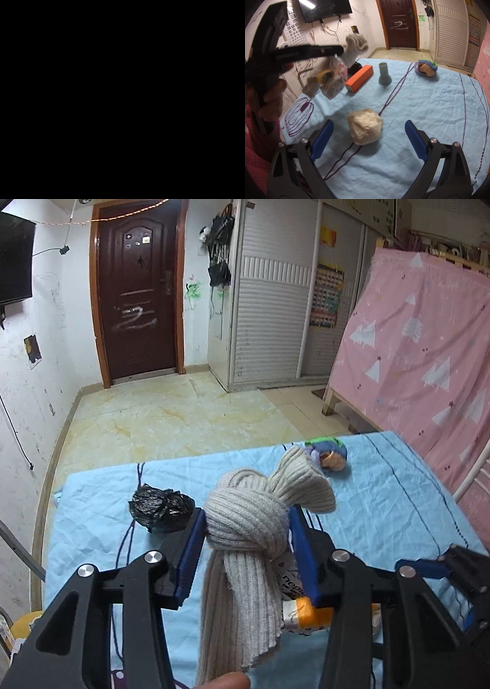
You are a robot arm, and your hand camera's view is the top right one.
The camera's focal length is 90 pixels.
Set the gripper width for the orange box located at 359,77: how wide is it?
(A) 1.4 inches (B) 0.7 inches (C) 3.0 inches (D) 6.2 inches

A

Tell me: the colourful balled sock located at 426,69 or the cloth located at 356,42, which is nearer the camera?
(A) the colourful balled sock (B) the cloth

B

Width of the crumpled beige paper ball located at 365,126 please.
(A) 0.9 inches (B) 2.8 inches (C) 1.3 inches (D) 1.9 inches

D

